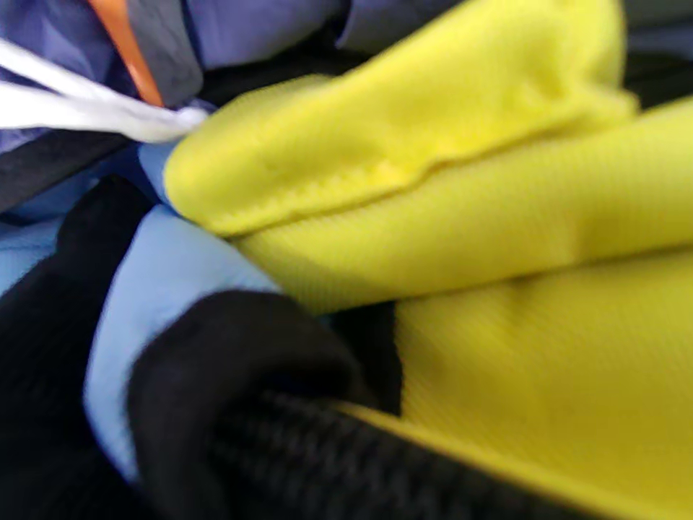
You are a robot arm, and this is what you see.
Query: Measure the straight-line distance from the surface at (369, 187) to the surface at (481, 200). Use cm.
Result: 1.9
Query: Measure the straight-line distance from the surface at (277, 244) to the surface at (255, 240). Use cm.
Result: 0.5
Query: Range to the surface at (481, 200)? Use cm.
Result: 7.1
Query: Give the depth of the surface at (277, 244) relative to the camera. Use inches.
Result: 3.0
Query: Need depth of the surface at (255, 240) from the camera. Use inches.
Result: 3.1
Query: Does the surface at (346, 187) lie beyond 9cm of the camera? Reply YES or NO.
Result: NO.
